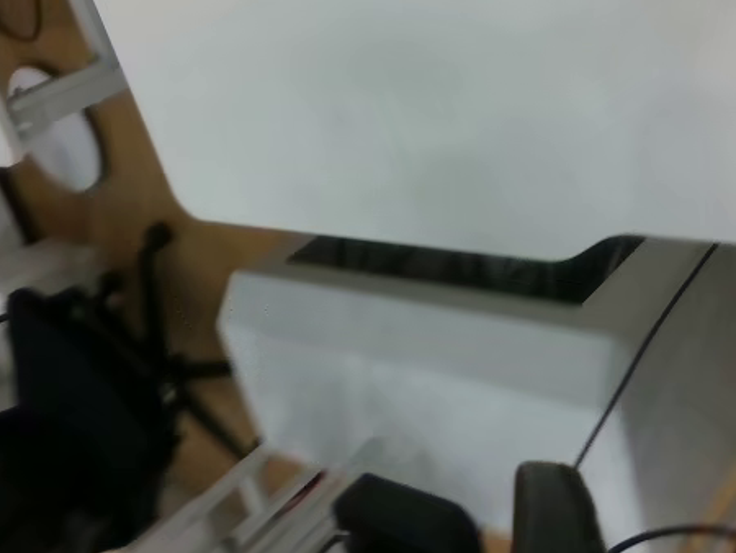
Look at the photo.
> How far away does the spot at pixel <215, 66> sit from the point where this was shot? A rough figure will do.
about 0.75 metres
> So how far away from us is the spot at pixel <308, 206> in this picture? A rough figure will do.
about 0.77 metres
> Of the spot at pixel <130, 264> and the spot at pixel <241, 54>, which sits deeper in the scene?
the spot at pixel <130, 264>
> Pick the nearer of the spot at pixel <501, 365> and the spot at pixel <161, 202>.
the spot at pixel <501, 365>
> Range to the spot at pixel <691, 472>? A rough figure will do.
about 1.07 metres
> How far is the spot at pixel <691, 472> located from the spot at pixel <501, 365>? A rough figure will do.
about 0.28 metres
